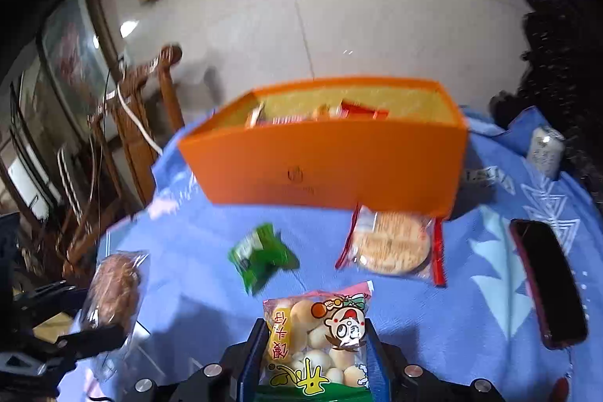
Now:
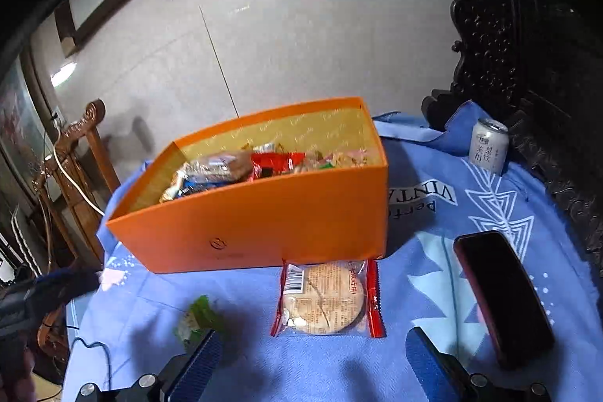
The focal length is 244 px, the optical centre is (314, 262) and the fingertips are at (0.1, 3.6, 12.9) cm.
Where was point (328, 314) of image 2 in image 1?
[396, 254]
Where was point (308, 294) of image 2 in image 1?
[378, 234]
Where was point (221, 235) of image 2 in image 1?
[300, 165]
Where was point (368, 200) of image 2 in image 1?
[446, 159]
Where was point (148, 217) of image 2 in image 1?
[226, 141]
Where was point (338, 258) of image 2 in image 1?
[407, 210]
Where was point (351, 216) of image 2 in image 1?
[429, 169]
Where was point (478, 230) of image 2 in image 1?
[530, 219]
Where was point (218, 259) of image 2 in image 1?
[288, 193]
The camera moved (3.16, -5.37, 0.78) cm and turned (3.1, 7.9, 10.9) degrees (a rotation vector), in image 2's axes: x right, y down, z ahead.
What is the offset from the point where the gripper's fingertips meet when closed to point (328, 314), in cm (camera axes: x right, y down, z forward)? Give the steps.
Match in image 1: (396, 254)
Lens distortion: small
Without the rotation = (396, 254) rotated by (-3.1, -7.9, -10.9) degrees = (358, 256)
Disparity in y = 256 - 314 = -58 px
Pixels from centre = 256 - 262 = -6 px
Depth = (focal length · move down - pixels from centre · move ahead) / disparity = (244 · (-5.37) - (-6) · 0.78) / (-58) = (-1310.28 - (-4.68)) / (-58) = -1305.6 / (-58) = 22.5 cm
Right of the camera = (x - centre x) · depth / focal length = (328 - 314) · 22.5 / 244 = 1.3 cm
Down from the camera = (y - centre y) · depth / focal length = (314 - 262) · 22.5 / 244 = 4.8 cm
From the fingertips = (right, down, depth) - fingertips = (1.3, 4.8, 22.5) - (0.1, 3.6, 12.9) = (1.2, 1.2, 9.6) cm
Would the fingertips close on that exact spot? no
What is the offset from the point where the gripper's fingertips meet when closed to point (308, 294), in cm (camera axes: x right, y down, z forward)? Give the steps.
Match in image 1: (378, 234)
Lens distortion: small
Without the rotation = (378, 234) rotated by (-3.1, -7.9, -10.9) degrees = (338, 240)
Disparity in y = 240 - 294 = -54 px
Pixels from centre = 240 - 262 = -22 px
Depth = (focal length · move down - pixels from centre · move ahead) / disparity = (244 · (-5.37) - (-22) · 0.78) / (-54) = (-1310.28 - (-17.16)) / (-54) = -1293.12 / (-54) = 23.9 cm
Right of the camera = (x - centre x) · depth / focal length = (308 - 314) · 23.9 / 244 = -0.6 cm
Down from the camera = (y - centre y) · depth / focal length = (294 - 262) · 23.9 / 244 = 3.1 cm
From the fingertips = (right, down, depth) - fingertips = (-0.6, 3.1, 23.9) - (0.1, 3.6, 12.9) = (-0.7, -0.5, 11.0) cm
Would the fingertips close on that exact spot? no
